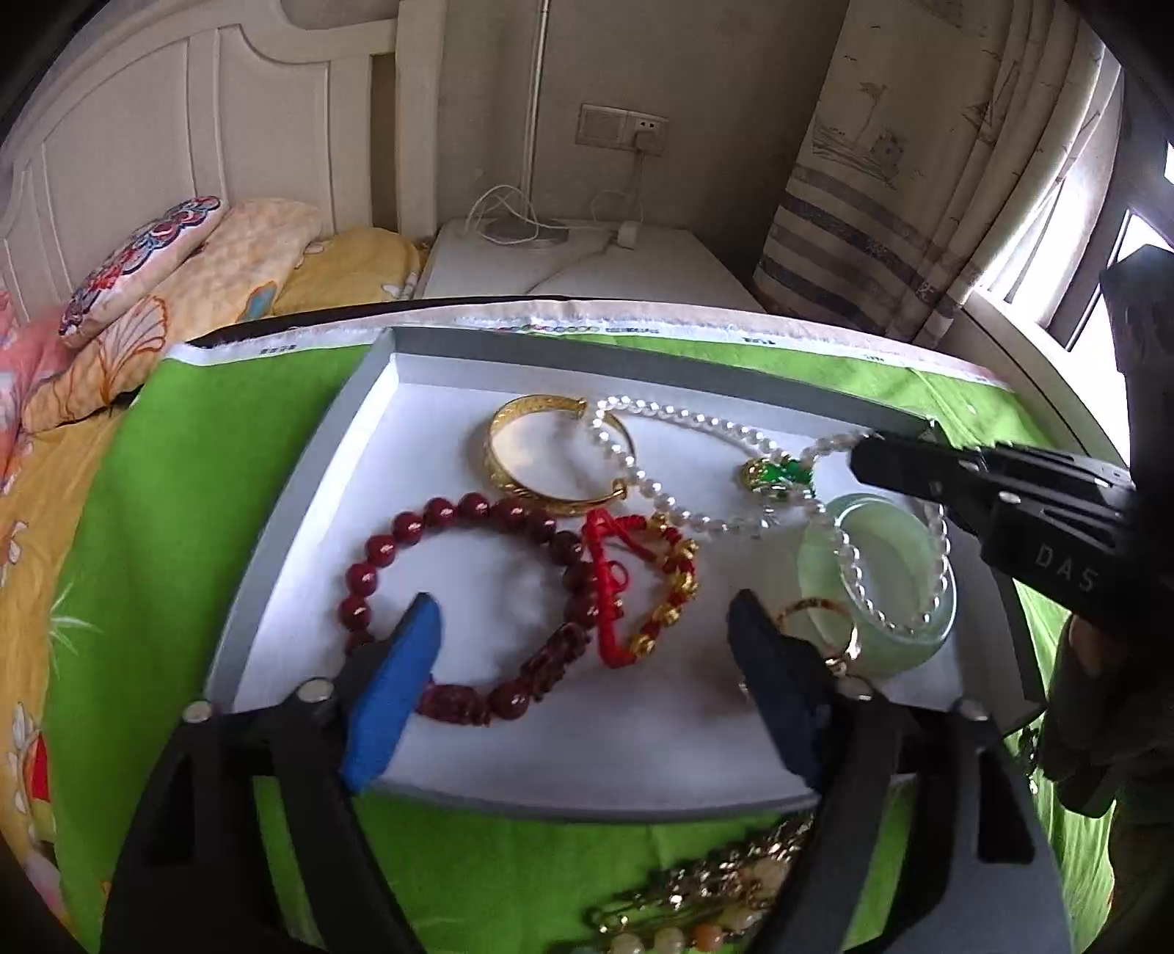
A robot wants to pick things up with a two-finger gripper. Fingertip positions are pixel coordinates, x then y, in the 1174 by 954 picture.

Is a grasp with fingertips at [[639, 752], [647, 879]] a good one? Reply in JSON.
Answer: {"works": true}

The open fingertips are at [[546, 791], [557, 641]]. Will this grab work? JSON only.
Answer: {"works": false, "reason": "finger_hits_object"}

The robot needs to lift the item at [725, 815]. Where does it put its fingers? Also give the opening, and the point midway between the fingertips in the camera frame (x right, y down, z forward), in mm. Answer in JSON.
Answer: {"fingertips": [[607, 862], [610, 773]], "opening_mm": 26, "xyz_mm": [6, 86, 94]}

